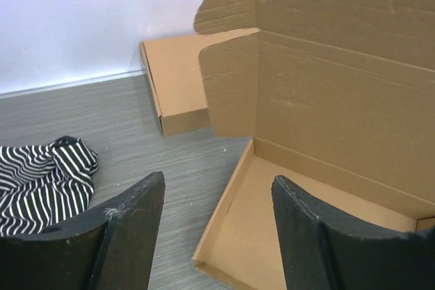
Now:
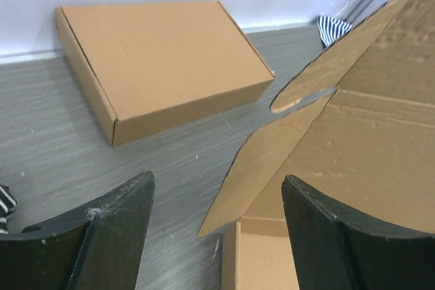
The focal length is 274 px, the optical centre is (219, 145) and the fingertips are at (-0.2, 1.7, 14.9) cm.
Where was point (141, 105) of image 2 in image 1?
[180, 107]
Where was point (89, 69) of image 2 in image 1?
[151, 82]
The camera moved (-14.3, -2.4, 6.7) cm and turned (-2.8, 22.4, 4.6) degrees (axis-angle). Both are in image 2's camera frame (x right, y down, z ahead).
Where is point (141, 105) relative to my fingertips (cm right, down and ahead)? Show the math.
Same point in image 1: (180, 107)
Lens distortion: small
With the camera's turn undone = (180, 107) rotated by (2.8, -22.4, -4.6) degrees = (52, 95)
Parallax in x = 52 − 141 = -89 px
Pixels from centre = 52 − 219 = -167 px
Depth = (focal length × move right − pixels from centre × move ahead) ÷ parallax = (274 × (-14.3) − (-167) × 6.7) ÷ (-89) = (-3918.2 − (-1118.9)) ÷ (-89) = -2799.3 ÷ (-89) = 31.5 cm
Right of the camera = (x − centre x) × depth ÷ focal length = (141 − 219) × 31.5 ÷ 274 = -9.0 cm
Down from the camera = (y − centre y) × depth ÷ focal length = (105 − 145) × 31.5 ÷ 274 = -4.6 cm
Offset = (right, down, depth) − fingertips = (-9.0, -4.6, 31.5) − (-0.2, 1.7, 14.9) = (-8.8, -6.3, 16.6) cm
Between the fingers? no
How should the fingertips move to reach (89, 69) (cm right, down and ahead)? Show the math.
Same point in image 1: (151, 82)
Lens distortion: small
With the camera's turn undone = (151, 82) rotated by (2.8, -22.4, -4.6) degrees = (8, 65)
Parallax in x = 8 − 89 = -81 px
Pixels from centre = 8 − 219 = -211 px
Depth = (focal length × move right − pixels from centre × move ahead) ÷ parallax = (274 × (-14.3) − (-211) × 6.7) ÷ (-81) = (-3918.2 − (-1413.7)) ÷ (-81) = -2504.5 ÷ (-81) = 30.9 cm
Right of the camera ≈ -14.9 cm
Down from the camera ≈ -8.7 cm
Offset = (right, down, depth) − fingertips = (-14.9, -8.7, 30.9) − (-0.2, 1.7, 14.9) = (-14.7, -10.4, 16.0) cm
Between the fingers? no
